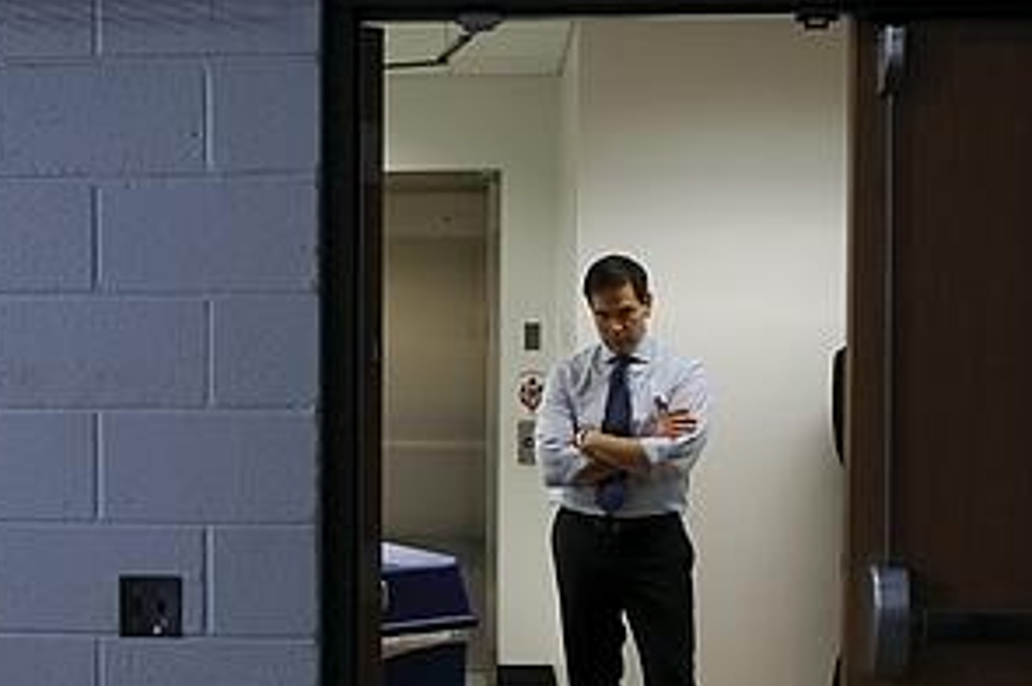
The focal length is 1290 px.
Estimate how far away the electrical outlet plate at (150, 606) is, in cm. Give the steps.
Edge pixels: (118, 606), (183, 606)
Real span ≈ 9.8 cm
Span in pixels = 183 - 118 = 65 px
Distance = focal length * real span / span in pixels = 1290 * 9.8 / 65 = 194.5 cm
